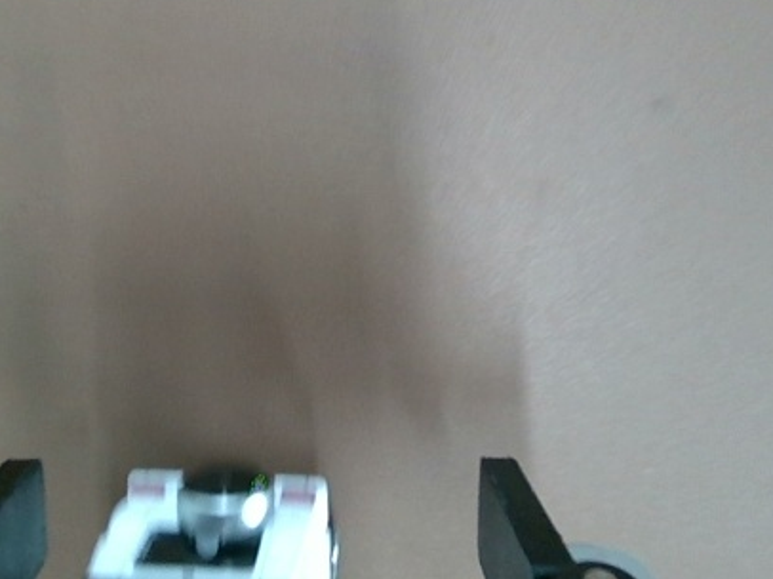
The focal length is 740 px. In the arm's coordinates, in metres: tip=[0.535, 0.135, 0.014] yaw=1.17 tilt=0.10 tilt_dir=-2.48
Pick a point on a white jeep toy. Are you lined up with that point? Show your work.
White jeep toy: at (219, 555)
Spot straight below the gripper: (276, 435)
Gap right in the image ≈ -0.008 m
Gap up in the image ≈ -0.014 m
Image right, in the arm's axes = (cos(yaw), sin(yaw)) = (cos(1.17), sin(1.17)) = (0.390, 0.921)
Image up, in the arm's axes = (-sin(yaw), cos(yaw)) = (-0.921, 0.390)
Move = gap right * image right + gap up * image up = -0.008 * (0.390, 0.921) + (-0.014) * (-0.921, 0.390) = (0.010, -0.013) m
New position = tip + move = (0.535, 0.135) + (0.010, -0.013) = (0.545, 0.122) m
Distance to move = sqrt(0.010^2 + (-0.013)^2) = 0.016 m
Lined up (within 0.02 m)? 0.016 < 0.02, so yes
